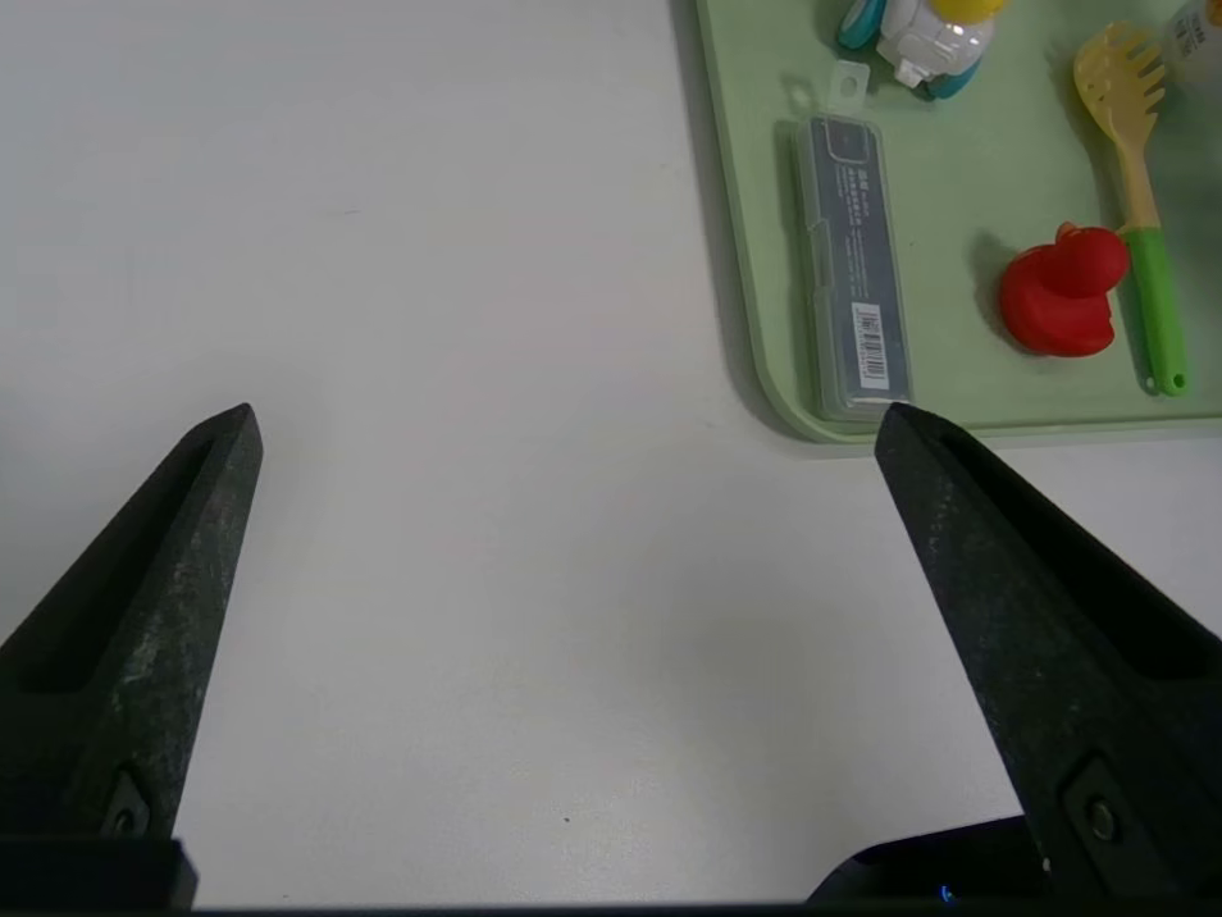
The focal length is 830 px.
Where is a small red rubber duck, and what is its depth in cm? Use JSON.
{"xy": [1063, 277], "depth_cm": 32.9}
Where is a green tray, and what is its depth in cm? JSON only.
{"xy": [1001, 158], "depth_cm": 36.9}
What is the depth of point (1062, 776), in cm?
8.4
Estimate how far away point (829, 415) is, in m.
0.31
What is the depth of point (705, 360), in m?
0.31
